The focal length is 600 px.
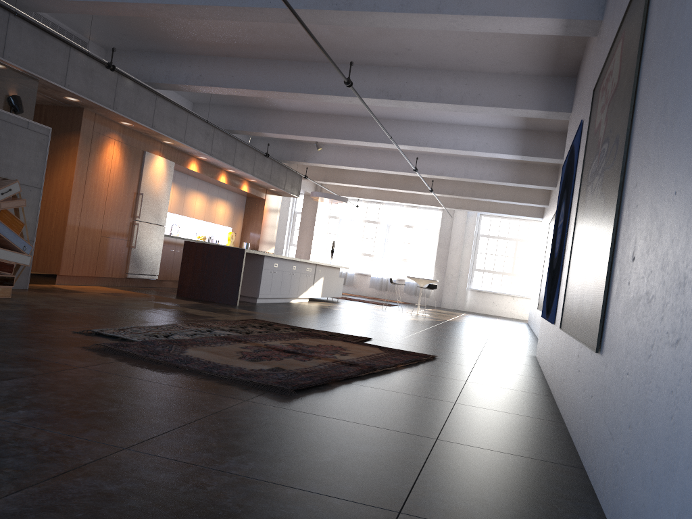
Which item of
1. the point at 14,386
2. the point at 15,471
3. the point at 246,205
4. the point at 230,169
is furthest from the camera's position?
the point at 246,205

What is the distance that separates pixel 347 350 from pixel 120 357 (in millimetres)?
2433

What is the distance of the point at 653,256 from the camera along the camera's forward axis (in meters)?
2.18

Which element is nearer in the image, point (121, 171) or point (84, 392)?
point (84, 392)

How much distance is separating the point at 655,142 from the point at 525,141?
9.29 metres

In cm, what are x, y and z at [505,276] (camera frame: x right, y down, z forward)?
(508, 16, 2274)

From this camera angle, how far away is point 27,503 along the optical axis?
1.76 m

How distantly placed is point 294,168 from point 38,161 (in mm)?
11102

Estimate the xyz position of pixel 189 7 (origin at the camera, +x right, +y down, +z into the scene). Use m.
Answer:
(-2.01, -2.93, 6.62)

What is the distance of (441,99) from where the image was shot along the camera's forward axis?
28.9ft

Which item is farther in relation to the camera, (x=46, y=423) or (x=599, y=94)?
(x=599, y=94)

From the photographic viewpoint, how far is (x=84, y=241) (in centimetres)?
947

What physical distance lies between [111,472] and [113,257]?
889cm

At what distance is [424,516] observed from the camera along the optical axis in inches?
82.3

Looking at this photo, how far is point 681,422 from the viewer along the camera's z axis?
62.3 inches

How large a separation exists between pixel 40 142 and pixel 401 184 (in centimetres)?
1132

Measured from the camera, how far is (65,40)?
7.76 meters

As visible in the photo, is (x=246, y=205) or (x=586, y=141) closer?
(x=586, y=141)

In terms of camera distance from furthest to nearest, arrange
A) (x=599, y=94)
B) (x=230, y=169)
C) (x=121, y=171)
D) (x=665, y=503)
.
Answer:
(x=230, y=169) → (x=121, y=171) → (x=599, y=94) → (x=665, y=503)

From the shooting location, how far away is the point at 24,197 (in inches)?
299

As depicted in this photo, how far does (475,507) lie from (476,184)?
15632 mm

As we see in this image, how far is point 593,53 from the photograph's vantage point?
6.06m

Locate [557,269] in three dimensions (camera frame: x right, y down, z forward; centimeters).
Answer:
(207, -3, 668)
